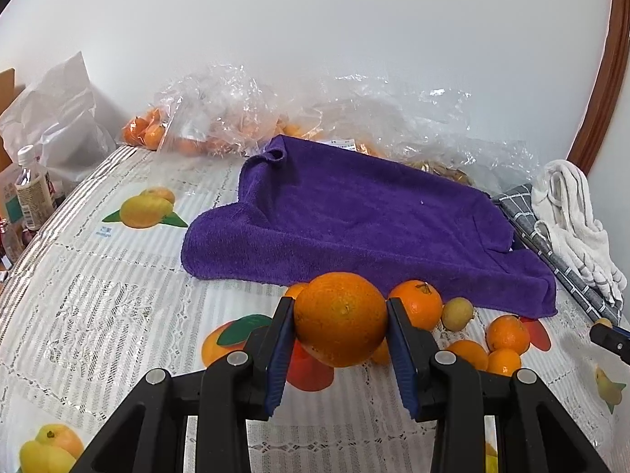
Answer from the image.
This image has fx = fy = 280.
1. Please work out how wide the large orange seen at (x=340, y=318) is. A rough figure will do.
4 cm, roughly.
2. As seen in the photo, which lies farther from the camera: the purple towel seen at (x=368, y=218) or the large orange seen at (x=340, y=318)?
The purple towel sits farther back.
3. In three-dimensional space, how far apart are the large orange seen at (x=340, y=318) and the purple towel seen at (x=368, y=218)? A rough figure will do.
It's about 21 cm.
